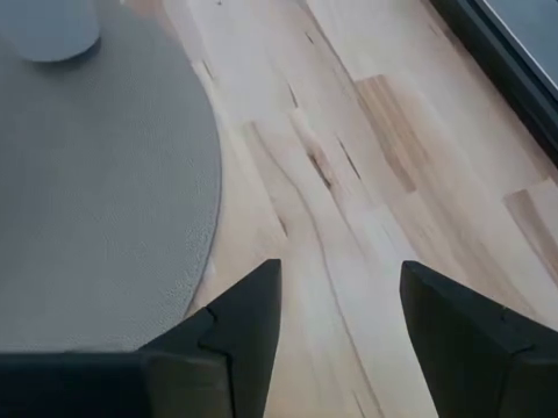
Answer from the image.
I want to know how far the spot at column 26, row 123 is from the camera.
0.261 m
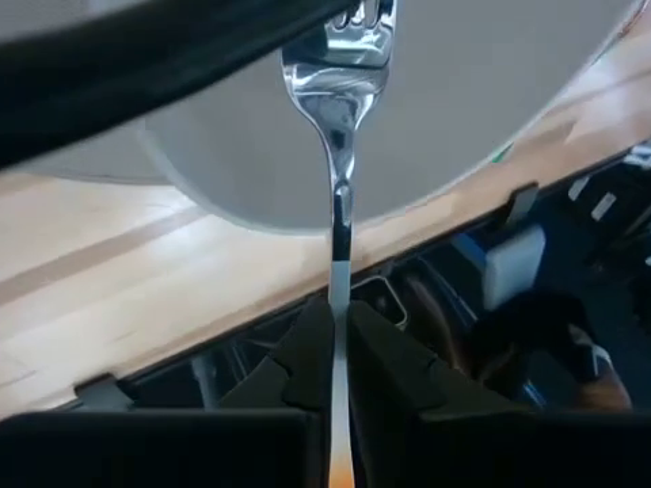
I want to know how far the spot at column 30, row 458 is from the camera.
0.034 m
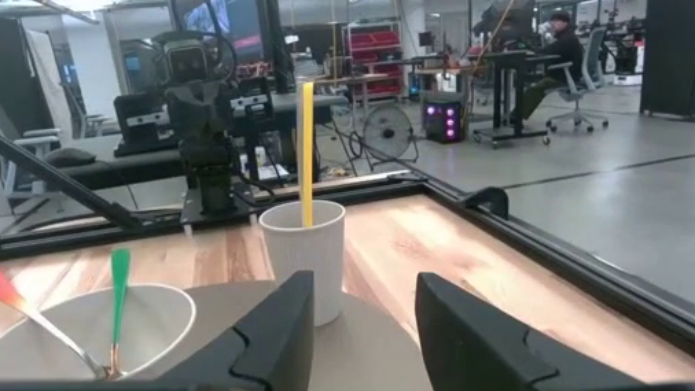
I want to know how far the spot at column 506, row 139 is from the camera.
4.887 m
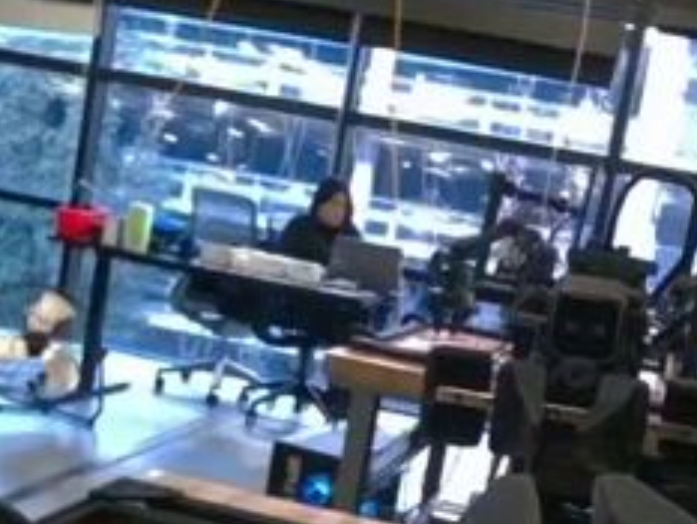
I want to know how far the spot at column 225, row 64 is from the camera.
4.890 m
